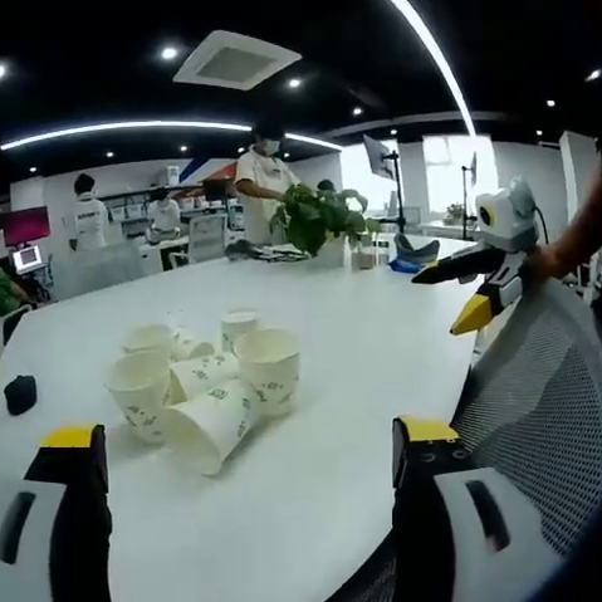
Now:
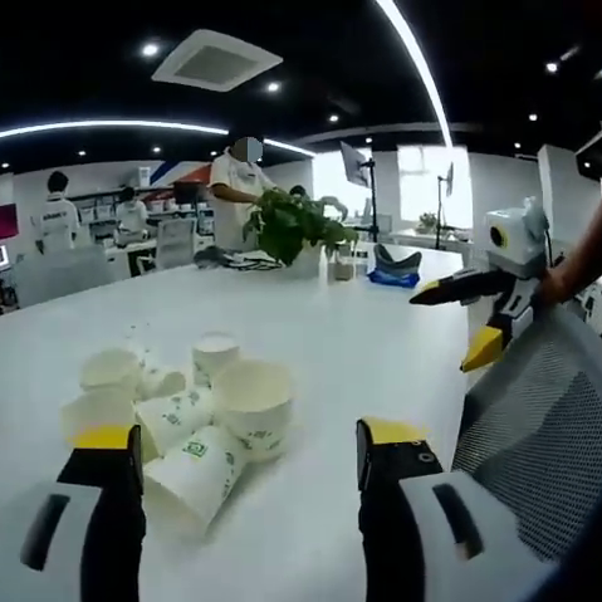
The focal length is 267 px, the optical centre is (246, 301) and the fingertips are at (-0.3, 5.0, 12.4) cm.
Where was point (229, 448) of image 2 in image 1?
[246, 395]
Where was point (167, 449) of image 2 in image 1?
[195, 394]
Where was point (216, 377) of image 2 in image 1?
[237, 340]
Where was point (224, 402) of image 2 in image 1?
[243, 358]
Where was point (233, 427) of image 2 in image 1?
[251, 381]
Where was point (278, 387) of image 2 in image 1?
[289, 345]
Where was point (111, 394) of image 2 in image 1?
[151, 354]
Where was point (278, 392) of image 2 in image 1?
[288, 348]
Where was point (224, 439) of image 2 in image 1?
[242, 388]
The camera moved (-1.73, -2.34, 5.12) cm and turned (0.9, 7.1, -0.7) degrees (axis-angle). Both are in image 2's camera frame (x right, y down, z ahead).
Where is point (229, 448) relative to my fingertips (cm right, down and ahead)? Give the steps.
In image 1: (246, 395)
Lens distortion: too large to triangulate
Depth ≈ 19.2 cm
Right of the camera ≈ -1.4 cm
Down from the camera ≈ 11.9 cm
From the fingertips = (right, down, depth) - fingertips = (-1.4, 11.9, 19.2) - (-0.3, 5.0, 12.4) = (-1.1, 6.9, 6.8) cm
Between the fingers? no
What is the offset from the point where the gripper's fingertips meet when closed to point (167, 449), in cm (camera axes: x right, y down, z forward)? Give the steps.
In image 1: (195, 394)
Lens distortion: too large to triangulate
Depth ≈ 19.2 cm
Right of the camera ≈ -6.6 cm
Down from the camera ≈ 12.5 cm
From the fingertips = (right, down, depth) - fingertips = (-6.6, 12.5, 19.2) - (-0.3, 5.0, 12.4) = (-6.3, 7.5, 6.8) cm
Between the fingers? no
